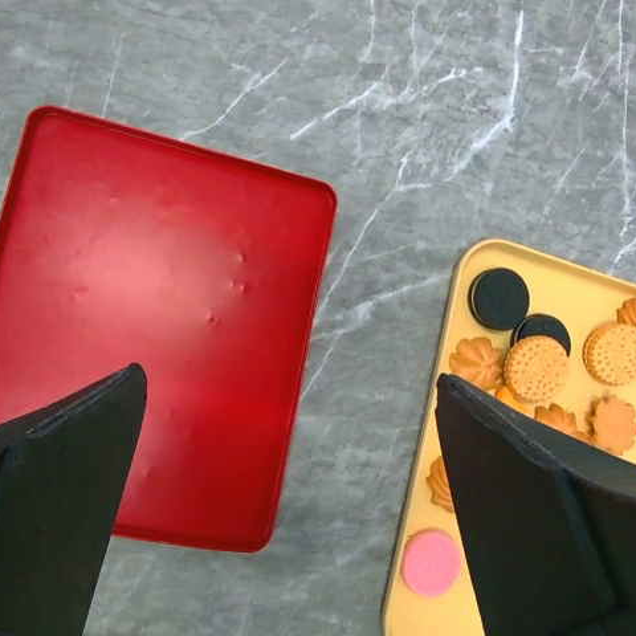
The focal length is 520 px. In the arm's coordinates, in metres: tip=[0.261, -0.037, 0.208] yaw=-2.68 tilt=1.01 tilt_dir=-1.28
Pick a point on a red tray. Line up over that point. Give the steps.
Red tray: at (166, 255)
Going straight down, the gripper lands at: (219, 377)
Offset right in the image: about -0.037 m
Offset up in the image: about 0.079 m
Image right, in the arm's axes = (cos(yaw), sin(yaw)) = (cos(-2.68), sin(-2.68)) = (-0.895, -0.445)
Image up, in the arm's axes = (-sin(yaw), cos(yaw)) = (0.445, -0.895)
Move = offset right * image right + offset up * image up = -0.037 * (-0.895, -0.445) + 0.079 * (0.445, -0.895) = (0.068, -0.054) m
New position = tip + move = (0.261, -0.037) + (0.068, -0.054) = (0.329, -0.091) m
Length of the move = sqrt(0.068^2 + (-0.054)^2) = 0.087 m
Lined up already (within 0.02 m)? 0.087 >= 0.02, so no
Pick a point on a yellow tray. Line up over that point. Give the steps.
Yellow tray: at (583, 297)
Going straight down, the gripper lands at: (219, 377)
Offset right in the image: about 0.280 m
Offset up in the image: about 0.067 m
Image right, in the arm's axes = (cos(yaw), sin(yaw)) = (cos(-2.68), sin(-2.68)) = (-0.895, -0.445)
Image up, in the arm's axes = (-sin(yaw), cos(yaw)) = (0.445, -0.895)
Move = offset right * image right + offset up * image up = 0.280 * (-0.895, -0.445) + 0.067 * (0.445, -0.895) = (-0.221, -0.185) m
New position = tip + move = (0.261, -0.037) + (-0.221, -0.185) = (0.040, -0.222) m
Length of the move = sqrt((-0.221)^2 + (-0.185)^2) = 0.288 m
Lined up already (within 0.02 m)? 0.288 >= 0.02, so no
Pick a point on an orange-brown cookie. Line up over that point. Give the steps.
Orange-brown cookie: at (537, 363)
Going straight down, the gripper lands at: (219, 377)
Offset right in the image: about 0.219 m
Offset up in the image: about 0.014 m
Image right, in the arm's axes = (cos(yaw), sin(yaw)) = (cos(-2.68), sin(-2.68)) = (-0.895, -0.445)
Image up, in the arm's axes = (-sin(yaw), cos(yaw)) = (0.445, -0.895)
Move = offset right * image right + offset up * image up = 0.219 * (-0.895, -0.445) + 0.014 * (0.445, -0.895) = (-0.190, -0.110) m
New position = tip + move = (0.261, -0.037) + (-0.190, -0.110) = (0.071, -0.147) m
Length of the move = sqrt((-0.190)^2 + (-0.110)^2) = 0.220 m
Lined up already (within 0.02 m)? 0.220 >= 0.02, so no
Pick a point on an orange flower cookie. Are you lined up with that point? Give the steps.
Orange flower cookie: at (475, 361)
Going straight down, the gripper lands at: (219, 377)
Offset right in the image: about 0.179 m
Offset up in the image: about 0.015 m
Image right, in the arm's axes = (cos(yaw), sin(yaw)) = (cos(-2.68), sin(-2.68)) = (-0.895, -0.445)
Image up, in the arm's axes = (-sin(yaw), cos(yaw)) = (0.445, -0.895)
Move = offset right * image right + offset up * image up = 0.179 * (-0.895, -0.445) + 0.015 * (0.445, -0.895) = (-0.154, -0.093) m
New position = tip + move = (0.261, -0.037) + (-0.154, -0.093) = (0.107, -0.130) m
Length of the move = sqrt((-0.154)^2 + (-0.093)^2) = 0.180 m
Lined up (within 0.02 m)? 0.180 >= 0.02, so no
